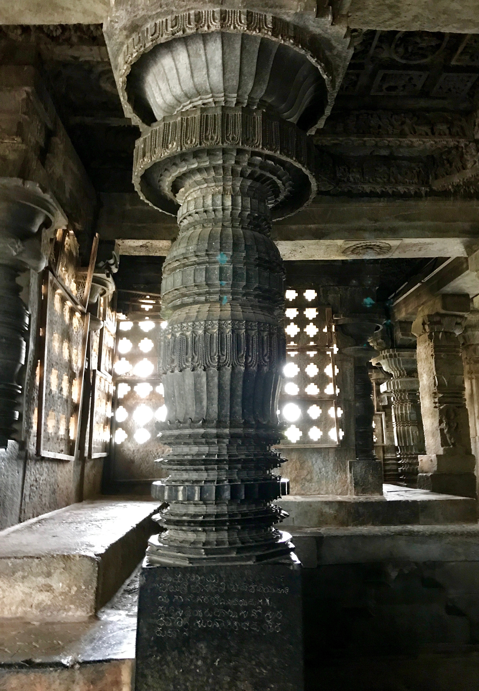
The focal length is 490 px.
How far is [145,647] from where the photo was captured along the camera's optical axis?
1.74 metres

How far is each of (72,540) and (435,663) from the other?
119 inches

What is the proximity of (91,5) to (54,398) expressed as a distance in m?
2.95

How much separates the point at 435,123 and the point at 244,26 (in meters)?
3.27

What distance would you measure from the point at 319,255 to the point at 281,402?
201cm

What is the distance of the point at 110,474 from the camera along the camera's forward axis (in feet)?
19.2

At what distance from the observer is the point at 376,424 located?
46.0ft

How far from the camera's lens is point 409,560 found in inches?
174

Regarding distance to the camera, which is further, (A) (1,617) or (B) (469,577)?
(B) (469,577)

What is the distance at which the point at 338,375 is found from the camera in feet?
22.1

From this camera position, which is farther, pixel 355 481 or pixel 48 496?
pixel 355 481

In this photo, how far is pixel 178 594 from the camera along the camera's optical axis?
178cm

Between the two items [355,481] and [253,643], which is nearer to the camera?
[253,643]

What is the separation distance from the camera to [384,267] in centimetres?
771

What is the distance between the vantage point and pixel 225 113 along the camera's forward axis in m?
2.12

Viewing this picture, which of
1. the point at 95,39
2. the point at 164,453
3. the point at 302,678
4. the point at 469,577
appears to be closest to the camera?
the point at 302,678

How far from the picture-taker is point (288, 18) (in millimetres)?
2006

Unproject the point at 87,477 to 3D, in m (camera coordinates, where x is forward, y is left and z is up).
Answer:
(5.09, 1.56, -1.35)

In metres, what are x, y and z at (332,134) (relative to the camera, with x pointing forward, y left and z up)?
(4.53, -0.85, 1.93)

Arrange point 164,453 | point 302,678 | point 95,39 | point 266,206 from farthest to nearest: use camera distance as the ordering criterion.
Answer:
point 164,453 > point 95,39 > point 266,206 > point 302,678

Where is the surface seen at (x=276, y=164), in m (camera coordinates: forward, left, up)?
(2.23, -0.17, 0.82)

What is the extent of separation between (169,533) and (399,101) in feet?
14.0

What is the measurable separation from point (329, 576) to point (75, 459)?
8.46 ft
